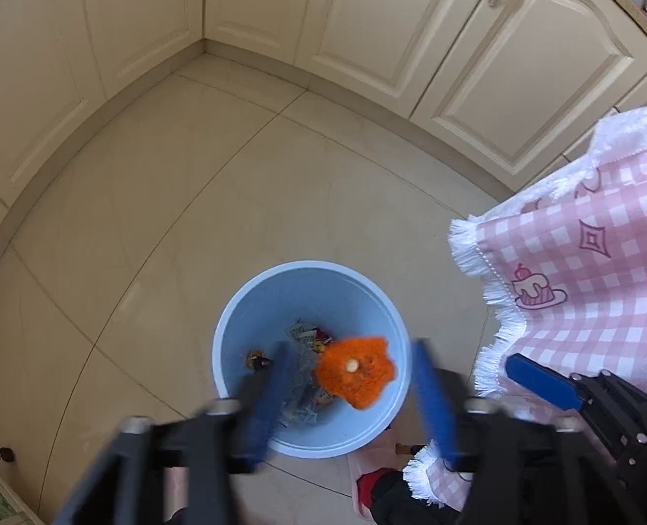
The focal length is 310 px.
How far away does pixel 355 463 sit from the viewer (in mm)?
499

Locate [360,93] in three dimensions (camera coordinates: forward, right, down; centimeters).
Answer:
(82.0, 10.3, -51.4)

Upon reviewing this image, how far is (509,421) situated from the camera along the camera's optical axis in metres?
0.065

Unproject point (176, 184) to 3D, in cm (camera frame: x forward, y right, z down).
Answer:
(69.2, -37.3, -19.6)

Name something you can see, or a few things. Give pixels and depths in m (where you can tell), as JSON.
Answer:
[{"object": "rough orange peel", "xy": [355, 371]}, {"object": "round blue plastic bin", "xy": [248, 306], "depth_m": 0.391}]

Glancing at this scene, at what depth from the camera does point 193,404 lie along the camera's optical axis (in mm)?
519

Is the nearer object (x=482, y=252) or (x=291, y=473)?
(x=482, y=252)

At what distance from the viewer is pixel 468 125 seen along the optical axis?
0.726m

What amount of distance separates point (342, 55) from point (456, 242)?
0.760 metres

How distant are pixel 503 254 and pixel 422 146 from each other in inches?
30.90

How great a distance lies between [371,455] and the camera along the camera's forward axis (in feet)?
1.606

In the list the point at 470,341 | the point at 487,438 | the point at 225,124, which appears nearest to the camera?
the point at 487,438

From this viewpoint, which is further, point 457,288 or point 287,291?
point 457,288

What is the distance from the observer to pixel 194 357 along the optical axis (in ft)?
1.822

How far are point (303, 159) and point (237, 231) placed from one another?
275mm

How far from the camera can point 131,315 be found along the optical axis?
0.557 m

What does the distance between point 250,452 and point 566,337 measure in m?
0.237

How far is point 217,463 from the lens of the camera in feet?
0.187
